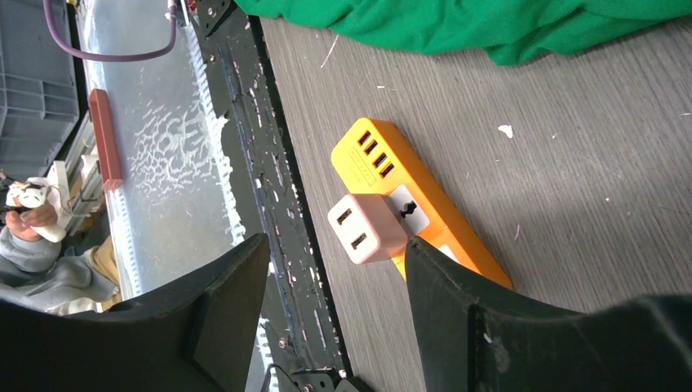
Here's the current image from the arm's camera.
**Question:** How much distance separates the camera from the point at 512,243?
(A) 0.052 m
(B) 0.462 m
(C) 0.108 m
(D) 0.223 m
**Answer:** D

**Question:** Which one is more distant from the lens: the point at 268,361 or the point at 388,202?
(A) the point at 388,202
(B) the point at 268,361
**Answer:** B

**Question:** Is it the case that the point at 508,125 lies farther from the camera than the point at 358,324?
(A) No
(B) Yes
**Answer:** A

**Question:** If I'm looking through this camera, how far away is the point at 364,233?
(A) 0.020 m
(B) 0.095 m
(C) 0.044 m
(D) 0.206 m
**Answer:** D

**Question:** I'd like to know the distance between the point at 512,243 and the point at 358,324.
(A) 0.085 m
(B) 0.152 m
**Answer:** B

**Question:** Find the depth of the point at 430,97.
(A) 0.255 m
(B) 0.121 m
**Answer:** A

